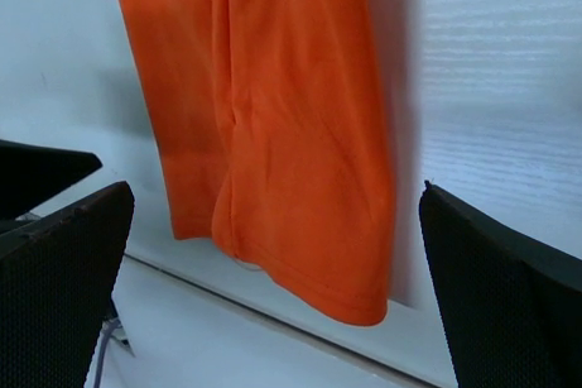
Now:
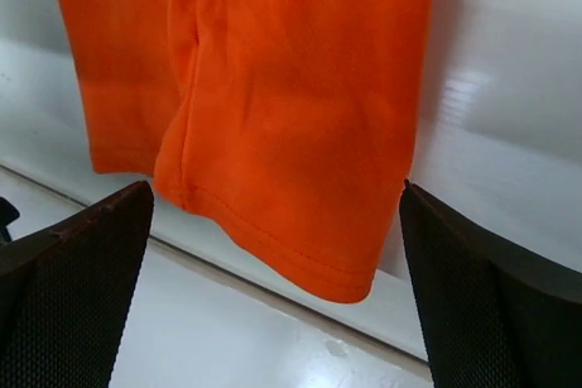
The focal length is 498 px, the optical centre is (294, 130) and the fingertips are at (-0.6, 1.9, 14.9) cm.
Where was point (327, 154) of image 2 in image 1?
[330, 198]
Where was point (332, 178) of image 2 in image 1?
[336, 217]
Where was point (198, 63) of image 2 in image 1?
[235, 138]
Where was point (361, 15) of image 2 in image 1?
[335, 89]
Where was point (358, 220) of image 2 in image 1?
[360, 249]
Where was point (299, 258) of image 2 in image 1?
[321, 287]
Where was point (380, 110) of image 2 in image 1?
[361, 160]
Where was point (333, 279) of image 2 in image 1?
[349, 304]
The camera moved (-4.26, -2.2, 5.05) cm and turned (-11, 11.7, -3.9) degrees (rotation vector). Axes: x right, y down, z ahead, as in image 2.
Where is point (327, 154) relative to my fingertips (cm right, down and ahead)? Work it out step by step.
Match in image 1: (330, 198)
Lens distortion: small
With the camera's turn undone = (330, 198) rotated by (11, -11.7, 3.9) degrees = (226, 101)
Disparity in x = 226 − 327 = -101 px
Pixels from centre = 226 − 294 = -68 px
Depth = (focal length × move right − pixels from centre × move ahead) ÷ disparity = (498 × (-4.26) − (-68) × 5.05) ÷ (-101) = (-2121.48 − (-343.4)) ÷ (-101) = -1778.08 ÷ (-101) = 17.6 cm
Right of the camera = (x − centre x) × depth ÷ focal length = (327 − 294) × 17.6 ÷ 498 = 1.2 cm
Down from the camera = (y − centre y) × depth ÷ focal length = (154 − 130) × 17.6 ÷ 498 = 0.8 cm
From the fingertips = (right, down, depth) − fingertips = (1.2, 0.8, 17.6) − (-0.6, 1.9, 14.9) = (1.8, -1.1, 2.7) cm
Would closing now pinch that exact spot? no
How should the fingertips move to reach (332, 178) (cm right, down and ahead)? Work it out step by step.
Match in image 1: (336, 217)
Lens distortion: small
With the camera's turn undone = (336, 217) rotated by (11, -11.7, 3.9) degrees = (231, 120)
Disparity in x = 231 − 332 = -101 px
Pixels from centre = 231 − 294 = -63 px
Depth = (focal length × move right − pixels from centre × move ahead) ÷ disparity = (498 × (-4.26) − (-63) × 5.05) ÷ (-101) = (-2121.48 − (-318.15)) ÷ (-101) = -1803.33 ÷ (-101) = 17.9 cm
Right of the camera = (x − centre x) × depth ÷ focal length = (332 − 294) × 17.9 ÷ 498 = 1.4 cm
Down from the camera = (y − centre y) × depth ÷ focal length = (178 − 130) × 17.9 ÷ 498 = 1.7 cm
From the fingertips = (right, down, depth) − fingertips = (1.4, 1.7, 17.9) − (-0.6, 1.9, 14.9) = (2.0, -0.2, 3.0) cm
Would closing now pinch that exact spot? no
